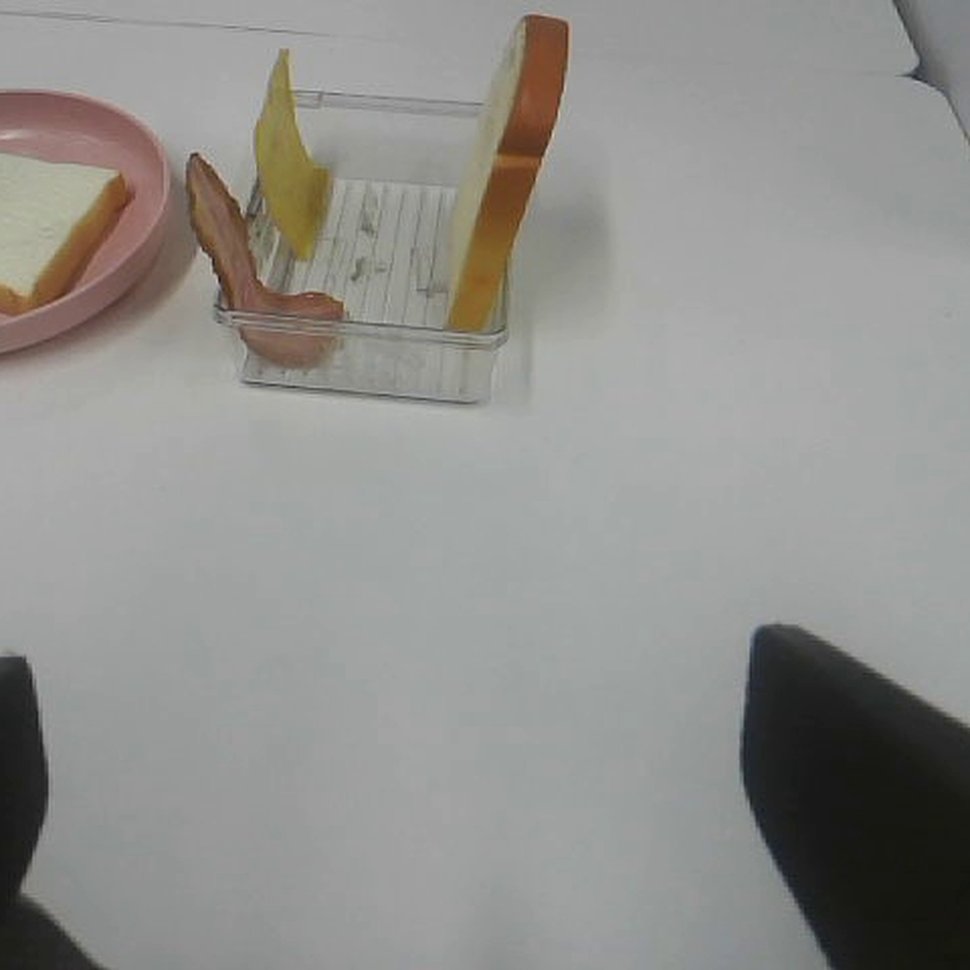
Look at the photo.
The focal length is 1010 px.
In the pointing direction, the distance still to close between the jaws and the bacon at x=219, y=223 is 356 mm.
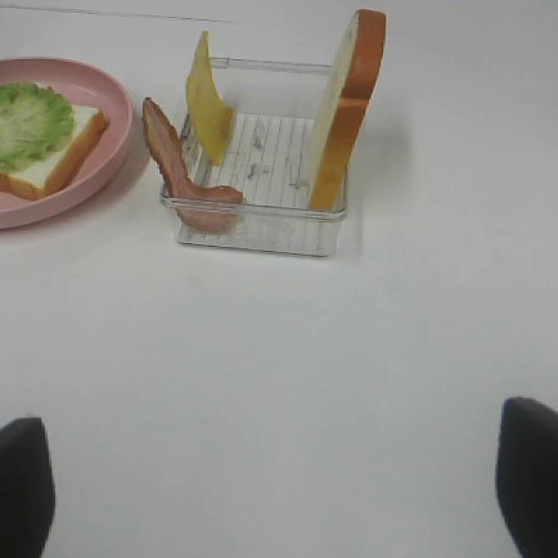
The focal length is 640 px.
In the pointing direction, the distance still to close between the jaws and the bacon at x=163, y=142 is 356 mm.
